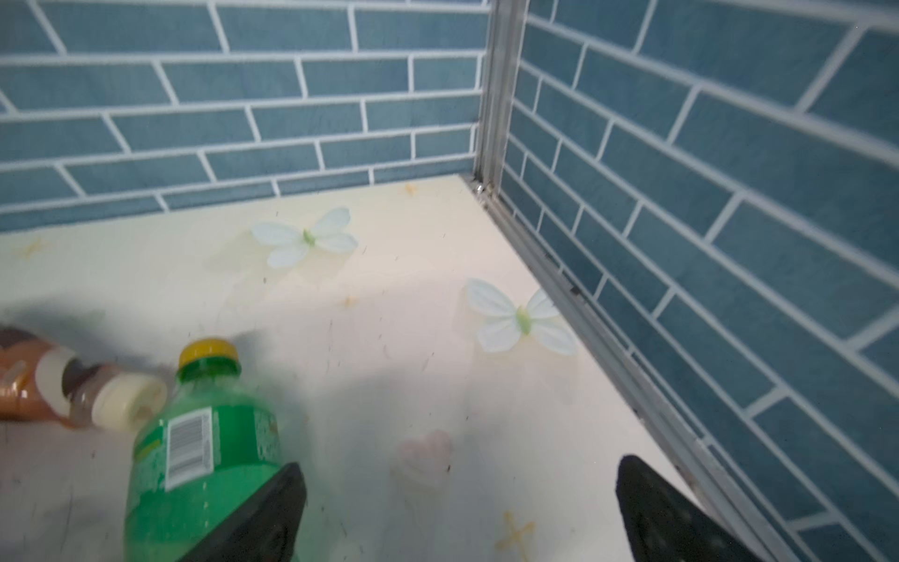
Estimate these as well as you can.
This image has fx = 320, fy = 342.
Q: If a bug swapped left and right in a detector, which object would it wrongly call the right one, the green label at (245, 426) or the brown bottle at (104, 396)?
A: the brown bottle
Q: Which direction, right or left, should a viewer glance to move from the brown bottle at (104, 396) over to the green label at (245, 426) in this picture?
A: right
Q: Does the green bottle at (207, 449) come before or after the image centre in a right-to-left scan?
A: after
